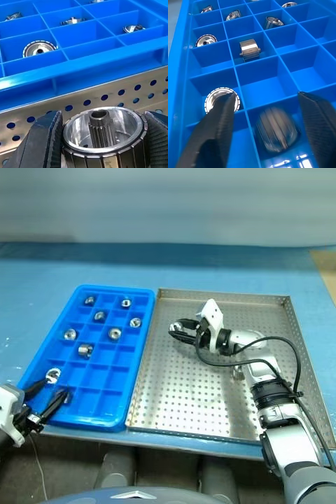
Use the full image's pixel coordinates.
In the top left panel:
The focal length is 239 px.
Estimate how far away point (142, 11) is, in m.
0.277
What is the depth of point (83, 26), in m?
0.277
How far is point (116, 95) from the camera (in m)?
0.195
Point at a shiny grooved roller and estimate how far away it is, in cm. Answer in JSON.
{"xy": [105, 151], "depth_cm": 7.7}
